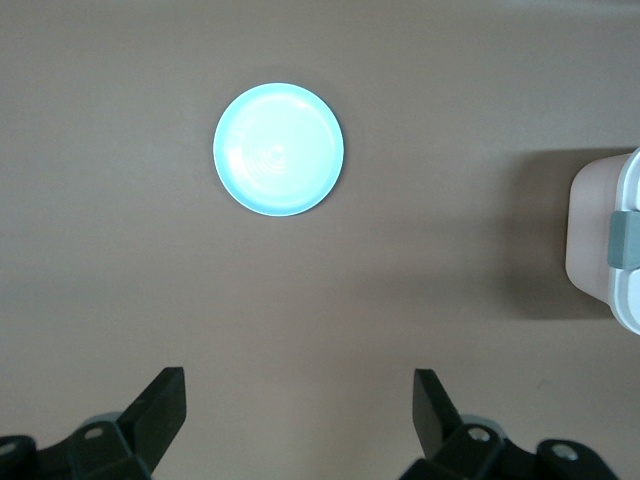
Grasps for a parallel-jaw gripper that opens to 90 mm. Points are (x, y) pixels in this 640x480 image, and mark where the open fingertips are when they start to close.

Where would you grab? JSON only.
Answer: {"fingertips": [[305, 155], [348, 168]]}

